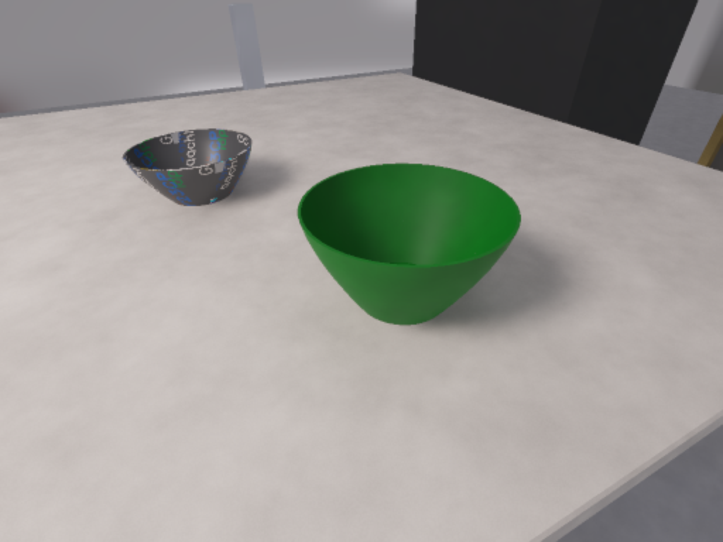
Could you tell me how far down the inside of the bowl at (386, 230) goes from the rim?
7.6 cm
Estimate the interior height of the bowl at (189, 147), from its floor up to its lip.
5.2 cm
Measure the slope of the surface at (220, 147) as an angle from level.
61°
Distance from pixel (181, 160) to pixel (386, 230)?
31.1 cm
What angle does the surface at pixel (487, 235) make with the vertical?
24°
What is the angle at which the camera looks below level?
37°
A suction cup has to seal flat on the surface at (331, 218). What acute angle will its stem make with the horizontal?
24°
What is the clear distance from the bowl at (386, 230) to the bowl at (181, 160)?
15.7 cm
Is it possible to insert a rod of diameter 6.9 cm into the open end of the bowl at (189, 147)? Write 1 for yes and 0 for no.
1
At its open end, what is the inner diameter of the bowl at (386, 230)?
14.5 cm
